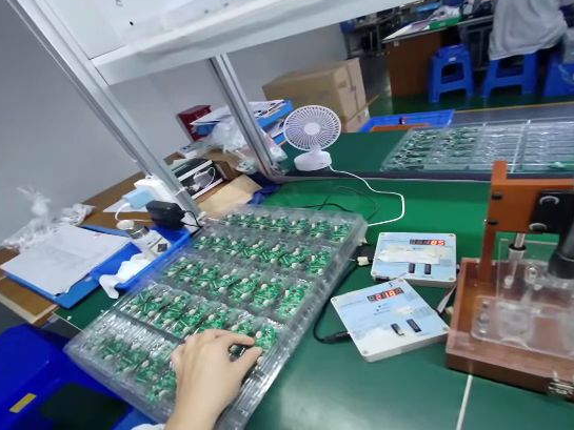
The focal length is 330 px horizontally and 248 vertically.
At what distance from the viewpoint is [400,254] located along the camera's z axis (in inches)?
21.56

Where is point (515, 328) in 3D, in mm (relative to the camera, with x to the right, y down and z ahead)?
(238, 158, 355)

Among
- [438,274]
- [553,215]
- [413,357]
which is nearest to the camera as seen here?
[553,215]

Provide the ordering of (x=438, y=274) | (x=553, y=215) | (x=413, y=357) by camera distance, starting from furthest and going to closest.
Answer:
1. (x=438, y=274)
2. (x=413, y=357)
3. (x=553, y=215)

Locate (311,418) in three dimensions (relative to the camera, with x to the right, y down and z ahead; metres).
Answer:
(0.028, 0.314, 0.379)

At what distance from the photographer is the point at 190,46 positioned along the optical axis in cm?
43.9

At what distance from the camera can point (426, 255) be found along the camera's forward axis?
0.531 metres

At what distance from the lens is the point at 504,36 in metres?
2.745

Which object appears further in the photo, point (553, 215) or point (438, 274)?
point (438, 274)

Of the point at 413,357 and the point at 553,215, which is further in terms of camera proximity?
the point at 413,357

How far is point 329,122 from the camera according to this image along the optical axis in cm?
89.6

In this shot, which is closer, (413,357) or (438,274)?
(413,357)

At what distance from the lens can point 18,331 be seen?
1007 millimetres

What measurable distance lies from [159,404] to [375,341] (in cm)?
28.9

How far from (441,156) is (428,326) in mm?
624

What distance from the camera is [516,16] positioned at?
8.643 feet

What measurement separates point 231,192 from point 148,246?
389 millimetres

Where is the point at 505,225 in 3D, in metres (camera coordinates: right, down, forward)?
(0.204, 0.014, 0.320)

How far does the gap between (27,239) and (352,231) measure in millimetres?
1021

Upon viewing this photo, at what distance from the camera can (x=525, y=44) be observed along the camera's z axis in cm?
271.9

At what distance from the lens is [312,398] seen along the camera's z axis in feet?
1.314

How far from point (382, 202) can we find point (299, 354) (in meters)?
0.460

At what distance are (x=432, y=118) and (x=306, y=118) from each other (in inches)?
71.76
